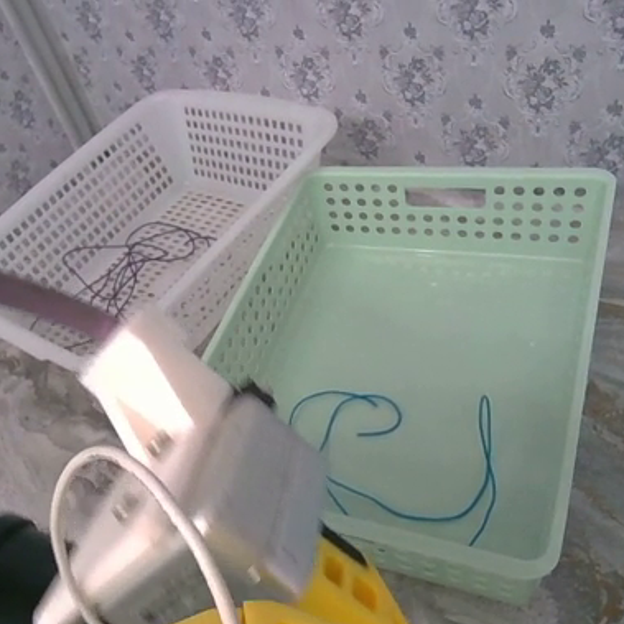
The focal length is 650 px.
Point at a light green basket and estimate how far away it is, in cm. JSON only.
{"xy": [428, 288], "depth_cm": 56.7}
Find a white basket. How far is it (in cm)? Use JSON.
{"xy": [209, 162], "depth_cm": 73.1}
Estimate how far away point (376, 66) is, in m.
0.614
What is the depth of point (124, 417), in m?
0.142
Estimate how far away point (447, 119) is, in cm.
61.6
